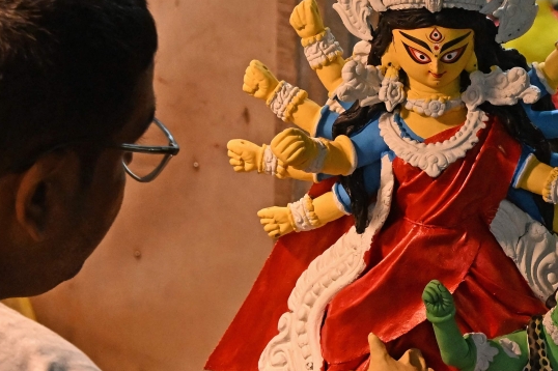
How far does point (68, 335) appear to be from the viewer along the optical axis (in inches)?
110

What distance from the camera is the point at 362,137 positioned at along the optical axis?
1683 mm

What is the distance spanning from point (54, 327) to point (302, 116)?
4.53 ft

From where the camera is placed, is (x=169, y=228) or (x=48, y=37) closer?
(x=48, y=37)

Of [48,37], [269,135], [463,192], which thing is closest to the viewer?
[48,37]

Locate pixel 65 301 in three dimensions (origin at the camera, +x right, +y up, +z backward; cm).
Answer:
(-55, -30, -277)

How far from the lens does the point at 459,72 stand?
1.65 meters

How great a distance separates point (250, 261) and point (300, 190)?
0.26 m

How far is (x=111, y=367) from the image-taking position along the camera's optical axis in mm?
2768

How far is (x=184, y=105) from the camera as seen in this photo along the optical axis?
2.58m

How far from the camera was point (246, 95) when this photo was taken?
8.12ft

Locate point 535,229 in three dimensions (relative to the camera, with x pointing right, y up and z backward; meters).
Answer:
(0.40, -0.07, -1.62)

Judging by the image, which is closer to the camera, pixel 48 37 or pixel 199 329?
pixel 48 37

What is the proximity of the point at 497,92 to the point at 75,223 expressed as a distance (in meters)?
0.99

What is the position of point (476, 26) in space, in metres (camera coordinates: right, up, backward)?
(0.31, 0.25, -1.64)

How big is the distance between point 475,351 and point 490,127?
1.17ft

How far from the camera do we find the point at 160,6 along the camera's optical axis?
101 inches

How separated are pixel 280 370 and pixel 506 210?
0.44m

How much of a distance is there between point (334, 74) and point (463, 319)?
0.44 metres

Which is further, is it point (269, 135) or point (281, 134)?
point (269, 135)

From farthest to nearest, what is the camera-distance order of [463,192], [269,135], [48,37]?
[269,135], [463,192], [48,37]

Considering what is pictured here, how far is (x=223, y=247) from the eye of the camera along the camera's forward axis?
2.54m

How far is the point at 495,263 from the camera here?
5.28ft
